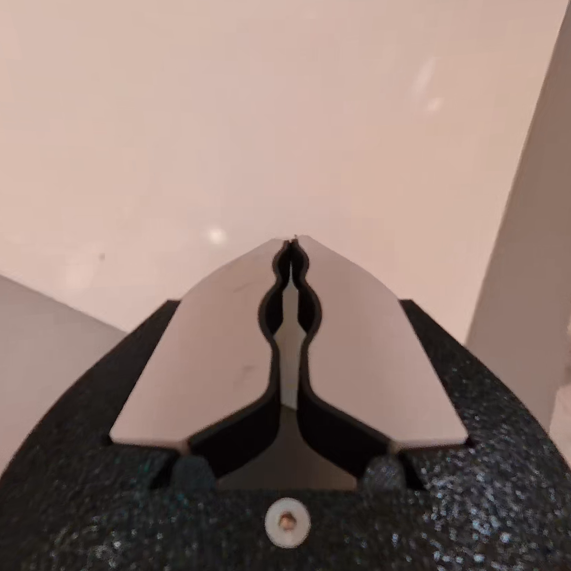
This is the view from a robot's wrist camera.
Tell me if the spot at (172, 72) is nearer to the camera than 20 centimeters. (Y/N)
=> Y
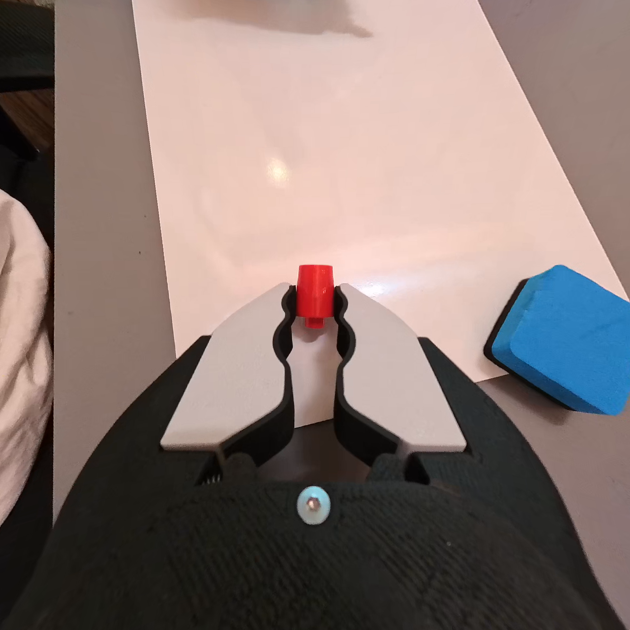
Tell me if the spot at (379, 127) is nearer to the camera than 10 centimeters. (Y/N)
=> N
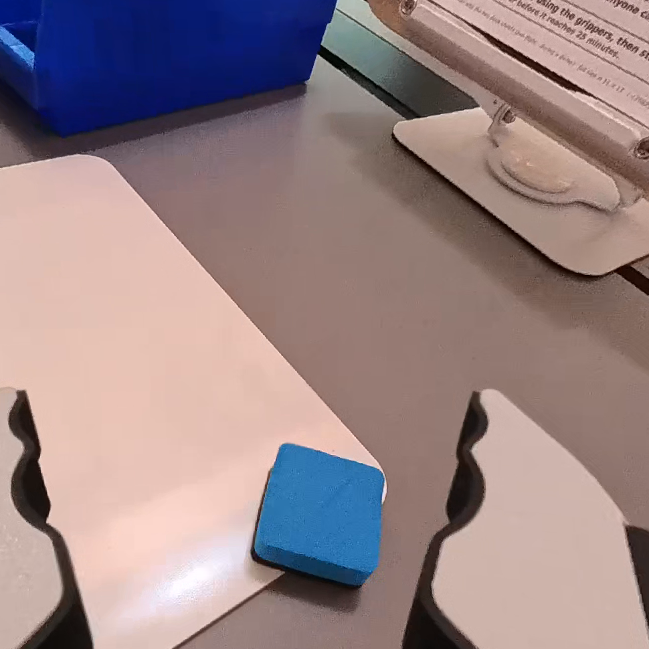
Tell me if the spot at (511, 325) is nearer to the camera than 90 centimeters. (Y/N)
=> Y
